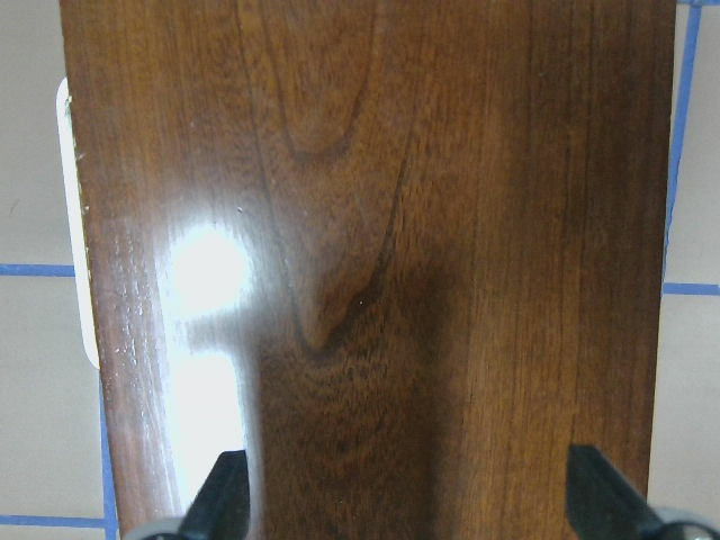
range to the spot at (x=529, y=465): 25 centimetres
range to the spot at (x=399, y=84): 22 centimetres
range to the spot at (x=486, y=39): 22 centimetres
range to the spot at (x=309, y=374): 24 centimetres
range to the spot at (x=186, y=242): 23 centimetres
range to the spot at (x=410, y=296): 24 centimetres
